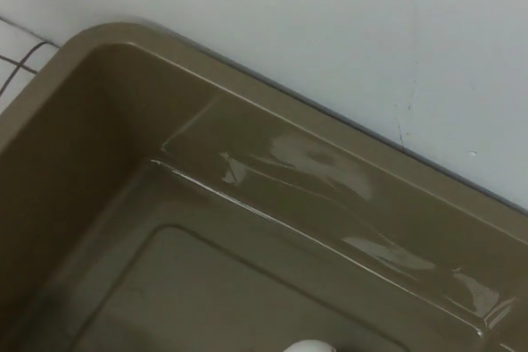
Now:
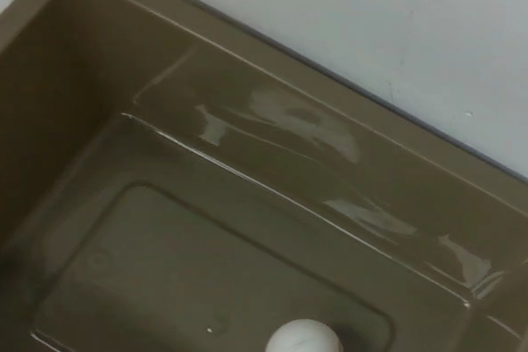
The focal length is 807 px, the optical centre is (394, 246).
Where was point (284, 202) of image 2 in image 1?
[304, 238]
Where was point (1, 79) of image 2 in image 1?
[42, 133]
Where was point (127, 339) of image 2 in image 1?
out of view
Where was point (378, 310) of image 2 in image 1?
[395, 339]
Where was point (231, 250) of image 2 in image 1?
[255, 285]
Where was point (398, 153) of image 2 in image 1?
[408, 190]
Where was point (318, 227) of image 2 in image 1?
[337, 261]
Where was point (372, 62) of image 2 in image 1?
[382, 107]
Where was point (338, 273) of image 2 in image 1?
[356, 305]
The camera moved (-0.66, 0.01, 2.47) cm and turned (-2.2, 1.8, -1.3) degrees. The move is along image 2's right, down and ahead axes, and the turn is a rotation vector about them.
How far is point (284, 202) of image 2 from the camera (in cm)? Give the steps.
In image 1: (304, 238)
Lens distortion: small
Corrected for the turn = (304, 238) rotated by (2.2, -1.8, 1.3) degrees = (279, 205)
Shift in x = 279 - 284 = -5 px, too small to triangulate
Depth ≈ 47.5 cm
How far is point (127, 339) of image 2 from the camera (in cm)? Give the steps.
In image 1: out of view, so can't triangulate
Depth ≈ 43.4 cm
